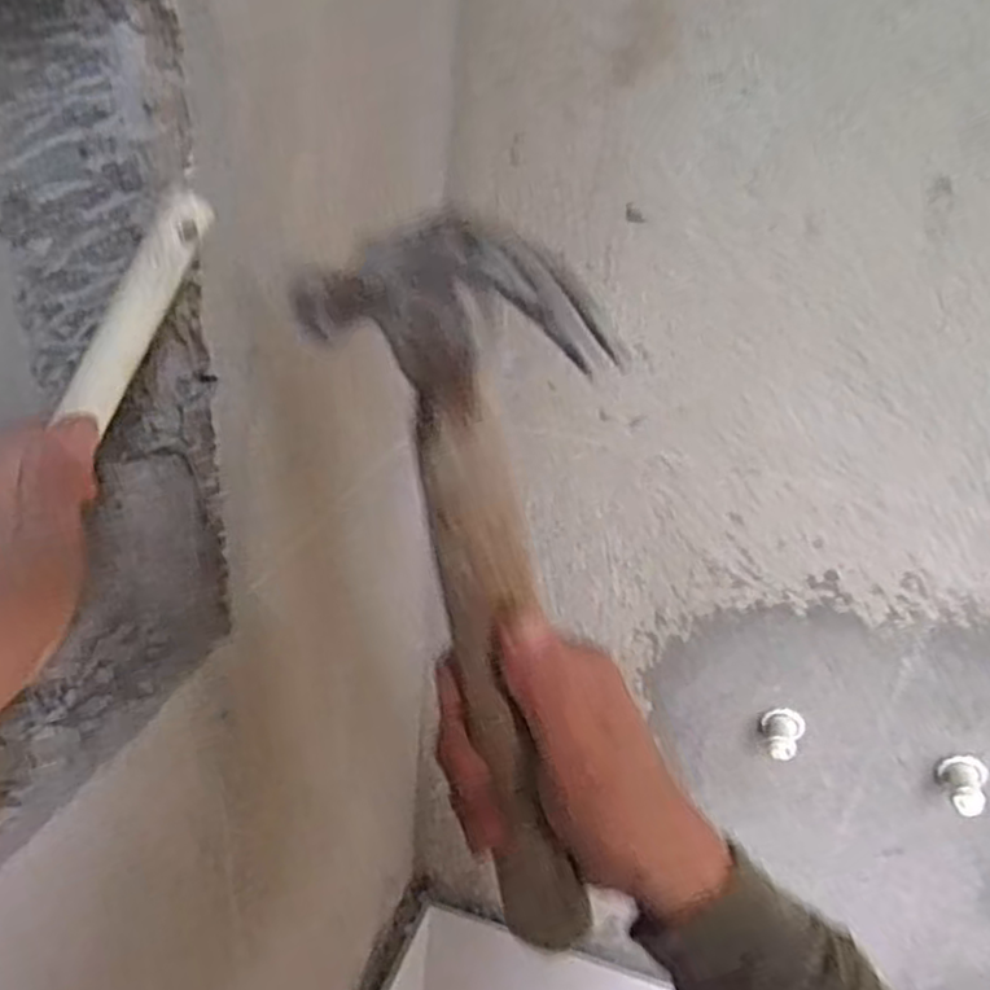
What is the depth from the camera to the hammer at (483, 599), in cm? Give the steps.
Edges: (351, 256), (586, 937)
Physical size parallel to the image plane ≈ 27.0 cm
Apparent size = sqrt((586 - 351)^2 + (937 - 256)^2) = 720 px
Focal length ≈ 920 px
Depth = focal length * physical size / apparent size = 920 * 27.0 / 720 = 34.5 cm
